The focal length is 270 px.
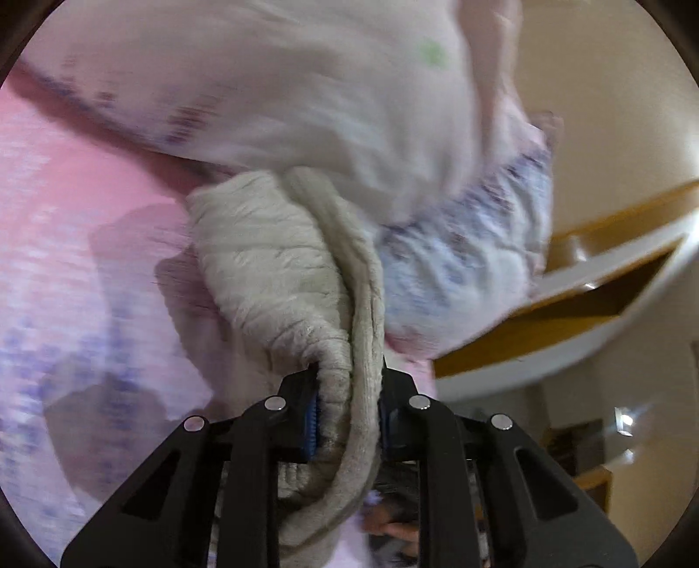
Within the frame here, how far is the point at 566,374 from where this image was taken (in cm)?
271.5

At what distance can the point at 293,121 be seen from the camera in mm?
130

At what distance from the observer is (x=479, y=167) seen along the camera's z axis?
23.2cm

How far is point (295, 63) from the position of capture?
0.101 m

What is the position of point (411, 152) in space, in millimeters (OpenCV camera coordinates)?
(46, -95, 175)

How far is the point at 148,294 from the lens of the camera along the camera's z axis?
125 millimetres

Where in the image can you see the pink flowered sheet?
[66, 219]

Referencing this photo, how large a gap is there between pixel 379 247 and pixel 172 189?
0.801 feet

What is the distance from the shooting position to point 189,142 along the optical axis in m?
0.138

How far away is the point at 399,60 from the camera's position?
0.368ft

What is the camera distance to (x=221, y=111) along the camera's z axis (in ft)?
0.393

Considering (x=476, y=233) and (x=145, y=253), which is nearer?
(x=145, y=253)

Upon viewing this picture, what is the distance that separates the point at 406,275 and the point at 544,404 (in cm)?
404.0

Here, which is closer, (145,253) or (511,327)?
(145,253)

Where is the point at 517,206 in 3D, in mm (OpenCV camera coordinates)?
(247, -114, 326)

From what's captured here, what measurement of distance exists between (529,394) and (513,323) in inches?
95.34

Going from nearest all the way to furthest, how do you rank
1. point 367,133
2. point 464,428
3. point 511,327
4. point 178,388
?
1. point 464,428
2. point 178,388
3. point 367,133
4. point 511,327

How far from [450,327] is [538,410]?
3879 millimetres
